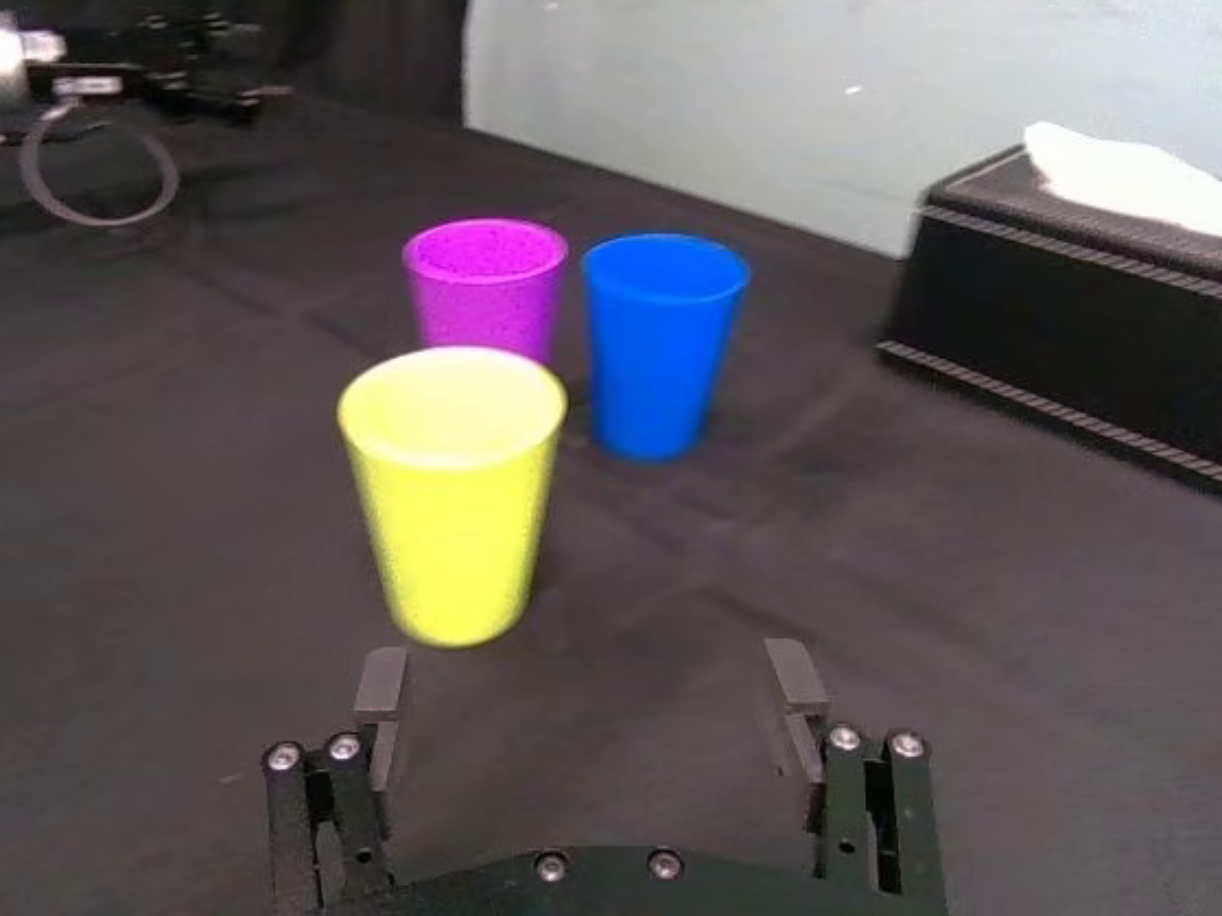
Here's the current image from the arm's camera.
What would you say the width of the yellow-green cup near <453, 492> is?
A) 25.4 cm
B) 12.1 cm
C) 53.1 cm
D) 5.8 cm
D

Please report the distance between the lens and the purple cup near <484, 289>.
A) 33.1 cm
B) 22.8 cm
A

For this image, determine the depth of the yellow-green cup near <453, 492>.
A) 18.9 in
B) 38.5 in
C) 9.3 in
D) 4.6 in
C

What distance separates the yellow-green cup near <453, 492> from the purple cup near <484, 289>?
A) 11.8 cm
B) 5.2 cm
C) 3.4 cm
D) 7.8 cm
A

